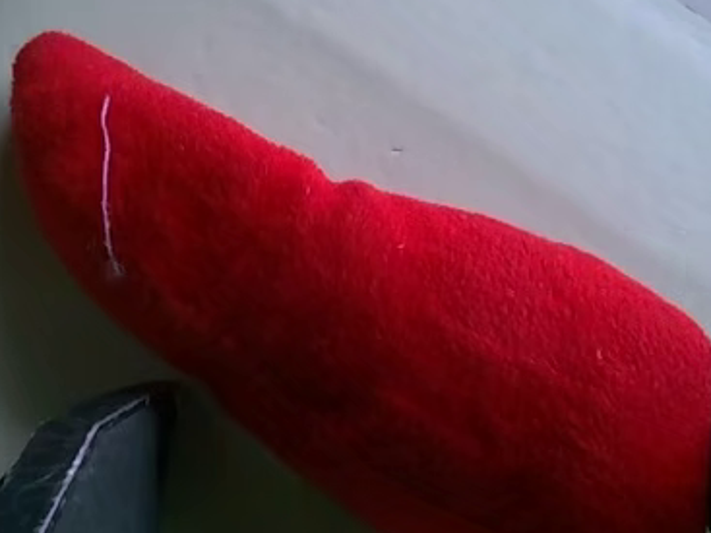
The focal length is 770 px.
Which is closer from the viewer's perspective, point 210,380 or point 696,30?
point 210,380

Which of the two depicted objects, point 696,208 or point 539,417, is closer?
point 539,417

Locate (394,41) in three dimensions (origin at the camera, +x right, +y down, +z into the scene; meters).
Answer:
(0.006, -0.034, 0.119)

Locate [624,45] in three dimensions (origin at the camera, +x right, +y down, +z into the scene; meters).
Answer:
(0.042, -0.035, 0.122)

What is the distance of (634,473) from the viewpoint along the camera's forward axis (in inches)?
3.22

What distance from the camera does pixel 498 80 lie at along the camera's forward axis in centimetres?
11.8

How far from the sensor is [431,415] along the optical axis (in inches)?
3.07

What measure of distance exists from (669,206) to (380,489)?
0.064 m

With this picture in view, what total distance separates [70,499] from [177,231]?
3.5 centimetres

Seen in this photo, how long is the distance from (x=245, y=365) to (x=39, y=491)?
0.028m

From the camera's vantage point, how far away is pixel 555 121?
0.117m

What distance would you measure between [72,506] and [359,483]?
0.033 metres

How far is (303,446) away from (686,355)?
44mm

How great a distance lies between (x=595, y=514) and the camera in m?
0.082

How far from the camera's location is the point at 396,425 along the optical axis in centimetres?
7.9

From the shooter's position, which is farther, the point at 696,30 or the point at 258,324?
the point at 696,30

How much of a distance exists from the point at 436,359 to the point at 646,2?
0.258ft

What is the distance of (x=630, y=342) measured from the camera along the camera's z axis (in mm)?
81

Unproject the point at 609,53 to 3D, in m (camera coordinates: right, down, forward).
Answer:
(0.040, -0.033, 0.121)

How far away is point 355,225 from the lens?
88mm

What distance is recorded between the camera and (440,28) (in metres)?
0.120
